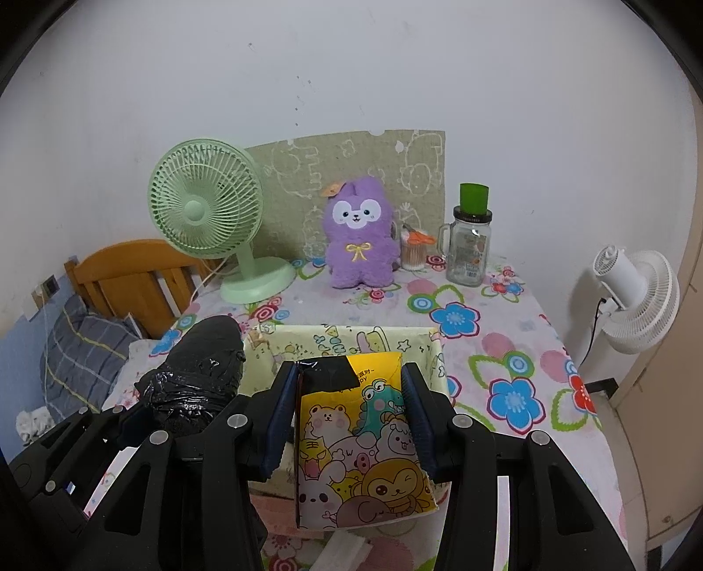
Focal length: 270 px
Is the surface at x=371, y=160 farther from the camera than the surface at x=202, y=173, or is it the other way around?

surface at x=371, y=160

From where this photo was taken, how far away is the surface at x=273, y=204, in m? Leave out the unit.

0.576

Which is nearer to the camera, would you say: the surface at x=269, y=116 or the surface at x=520, y=338?

surface at x=520, y=338

